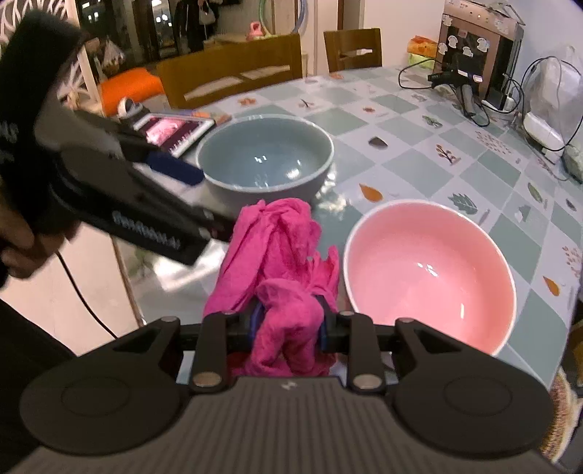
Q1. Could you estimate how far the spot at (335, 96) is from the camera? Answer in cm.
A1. 57.9 cm

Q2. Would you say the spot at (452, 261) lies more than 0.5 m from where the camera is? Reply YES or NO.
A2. NO

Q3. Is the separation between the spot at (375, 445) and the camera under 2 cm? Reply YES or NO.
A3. NO

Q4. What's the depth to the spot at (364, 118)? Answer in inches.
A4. 20.0 in

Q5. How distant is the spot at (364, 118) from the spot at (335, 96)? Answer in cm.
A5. 12.4 cm

